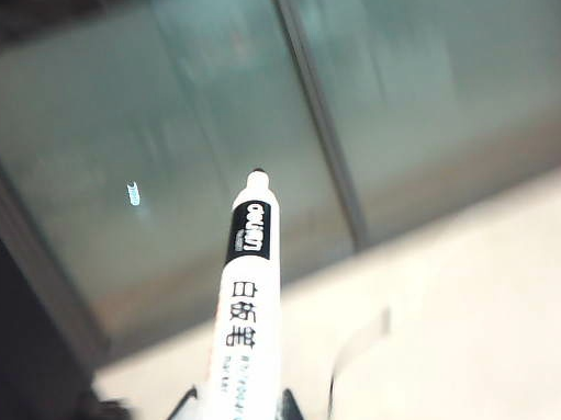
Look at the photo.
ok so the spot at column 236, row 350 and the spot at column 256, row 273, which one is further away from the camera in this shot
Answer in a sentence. Checking the spot at column 236, row 350 against the spot at column 256, row 273, the farther from the camera turns out to be the spot at column 256, row 273.
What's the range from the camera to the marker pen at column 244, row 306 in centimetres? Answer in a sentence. The marker pen at column 244, row 306 appears at a camera distance of 11.7 centimetres.
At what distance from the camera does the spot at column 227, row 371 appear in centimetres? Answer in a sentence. From the lens, the spot at column 227, row 371 is about 9.9 centimetres away.
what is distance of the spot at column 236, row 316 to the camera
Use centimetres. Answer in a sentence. In this image, the depth of the spot at column 236, row 316 is roughly 11.3 centimetres.
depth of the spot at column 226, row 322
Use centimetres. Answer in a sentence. Relative to the camera, the spot at column 226, row 322 sits at a depth of 11.1 centimetres.
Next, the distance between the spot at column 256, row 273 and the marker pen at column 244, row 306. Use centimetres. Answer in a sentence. The 3D distance between the spot at column 256, row 273 and the marker pen at column 244, row 306 comes to 1.2 centimetres.
